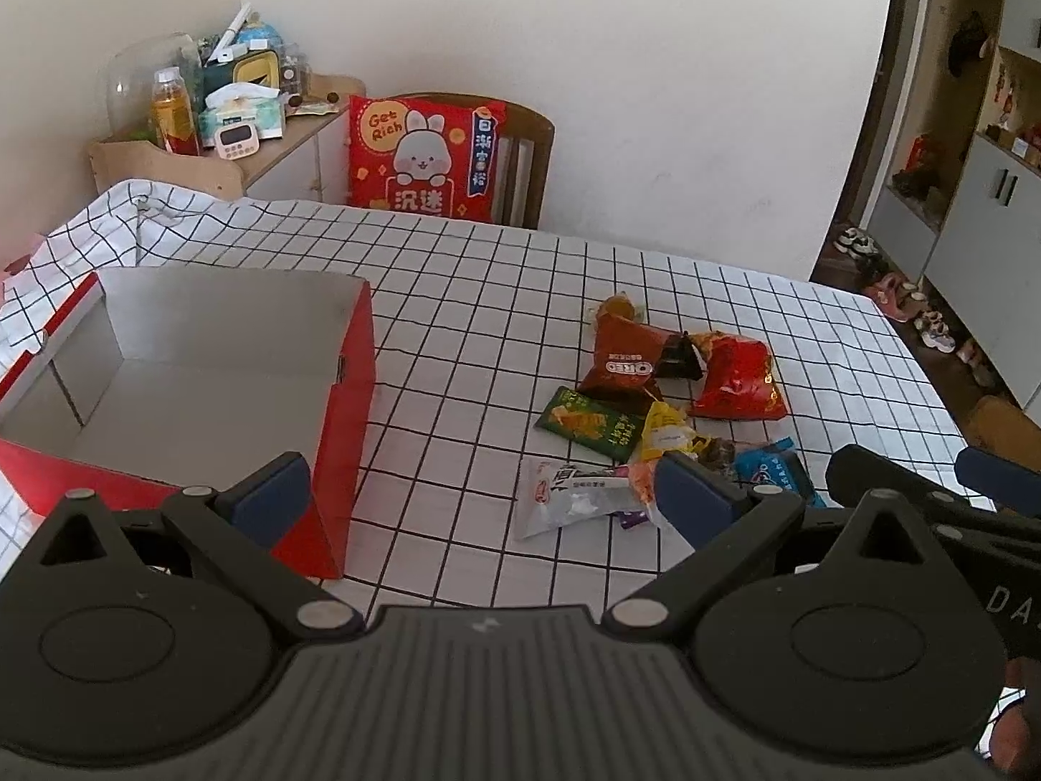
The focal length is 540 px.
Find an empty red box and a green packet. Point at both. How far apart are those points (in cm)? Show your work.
Empty red box: at (202, 381), depth ≈ 44.8 cm
Green packet: at (586, 424), depth ≈ 43.3 cm
Offset across the image ≈ 34.5 cm
Depth offset = 44.8 - 43.3 = 1.5 cm
Straight-line distance = sqrt(offset across the image^2 + depth offset^2) = sqrt(34.5^2 + 1.5^2) = 34.5 cm
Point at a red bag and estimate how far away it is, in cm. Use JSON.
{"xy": [740, 381], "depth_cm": 43.3}
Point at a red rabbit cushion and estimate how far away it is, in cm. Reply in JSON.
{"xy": [428, 158], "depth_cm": 112.6}
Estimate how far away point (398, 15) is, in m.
1.078
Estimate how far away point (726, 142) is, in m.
1.147
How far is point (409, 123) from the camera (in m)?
1.106
